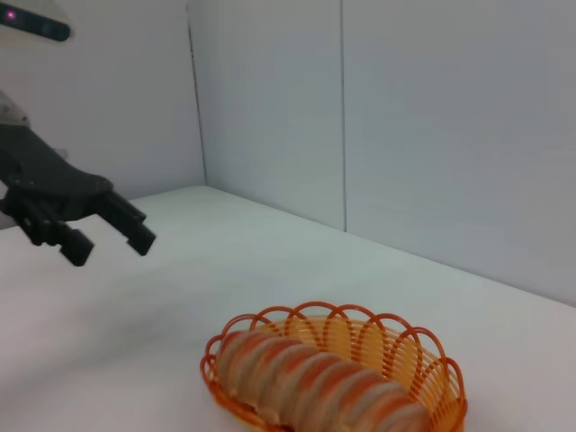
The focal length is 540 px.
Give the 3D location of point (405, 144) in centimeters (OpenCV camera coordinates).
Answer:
(12.9, -8.4, 63.2)

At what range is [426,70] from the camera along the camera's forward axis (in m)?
0.58

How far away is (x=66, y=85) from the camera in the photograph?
91.9 centimetres

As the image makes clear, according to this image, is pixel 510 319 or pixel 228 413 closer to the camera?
pixel 228 413

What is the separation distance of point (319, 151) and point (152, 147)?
403 mm

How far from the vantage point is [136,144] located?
1010 millimetres

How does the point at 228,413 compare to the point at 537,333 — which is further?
the point at 537,333

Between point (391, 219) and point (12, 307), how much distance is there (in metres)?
0.45

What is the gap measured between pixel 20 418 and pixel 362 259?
39.5 cm

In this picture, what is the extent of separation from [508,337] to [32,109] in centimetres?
79.5

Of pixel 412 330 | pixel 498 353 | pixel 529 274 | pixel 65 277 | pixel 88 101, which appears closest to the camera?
pixel 412 330

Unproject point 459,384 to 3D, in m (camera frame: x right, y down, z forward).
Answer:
(0.102, 0.103, 0.339)

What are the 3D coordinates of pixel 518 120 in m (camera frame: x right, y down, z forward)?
(0.209, -0.091, 0.512)

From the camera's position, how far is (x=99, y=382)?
0.45 m

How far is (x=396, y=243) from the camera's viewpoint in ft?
2.26

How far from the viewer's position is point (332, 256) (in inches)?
26.70

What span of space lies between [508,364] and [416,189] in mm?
253

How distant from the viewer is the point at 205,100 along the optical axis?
1006mm

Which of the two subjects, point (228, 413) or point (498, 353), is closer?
point (228, 413)

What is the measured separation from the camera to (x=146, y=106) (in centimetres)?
100.4

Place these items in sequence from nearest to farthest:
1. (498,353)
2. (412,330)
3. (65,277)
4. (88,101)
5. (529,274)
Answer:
(412,330), (498,353), (529,274), (65,277), (88,101)

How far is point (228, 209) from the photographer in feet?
2.96

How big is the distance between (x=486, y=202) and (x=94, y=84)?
0.69m
